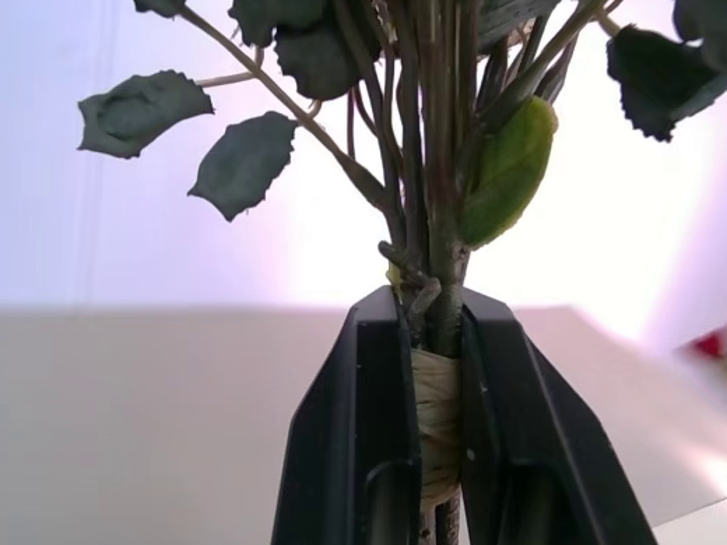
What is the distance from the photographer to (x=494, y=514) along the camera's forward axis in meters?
0.067

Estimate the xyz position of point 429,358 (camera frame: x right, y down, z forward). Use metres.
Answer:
(0.010, 0.013, 0.085)

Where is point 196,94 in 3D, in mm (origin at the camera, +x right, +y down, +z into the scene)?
(-36, -38, 118)

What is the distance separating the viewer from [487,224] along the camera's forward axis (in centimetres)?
8.6

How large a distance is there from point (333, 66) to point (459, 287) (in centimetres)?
4.4

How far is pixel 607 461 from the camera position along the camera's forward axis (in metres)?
0.065

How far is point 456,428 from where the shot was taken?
0.082 meters

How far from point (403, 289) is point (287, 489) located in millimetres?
39

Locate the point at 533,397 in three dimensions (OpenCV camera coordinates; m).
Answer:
(0.021, 0.016, 0.070)

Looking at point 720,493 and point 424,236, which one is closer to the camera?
point 424,236

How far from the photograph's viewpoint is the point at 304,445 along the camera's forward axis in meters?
0.066

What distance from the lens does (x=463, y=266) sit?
0.090 m

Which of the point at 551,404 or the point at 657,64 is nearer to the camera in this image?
the point at 551,404

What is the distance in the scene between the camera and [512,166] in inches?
3.35

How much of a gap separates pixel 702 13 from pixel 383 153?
51 mm

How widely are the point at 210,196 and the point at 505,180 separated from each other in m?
0.056

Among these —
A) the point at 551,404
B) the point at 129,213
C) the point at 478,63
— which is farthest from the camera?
the point at 129,213

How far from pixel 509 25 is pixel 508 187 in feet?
0.085

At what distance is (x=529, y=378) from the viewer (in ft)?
0.238

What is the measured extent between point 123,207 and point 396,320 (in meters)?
0.543

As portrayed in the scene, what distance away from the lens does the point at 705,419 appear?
813 millimetres

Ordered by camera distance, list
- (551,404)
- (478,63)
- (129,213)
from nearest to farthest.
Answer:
(551,404)
(478,63)
(129,213)
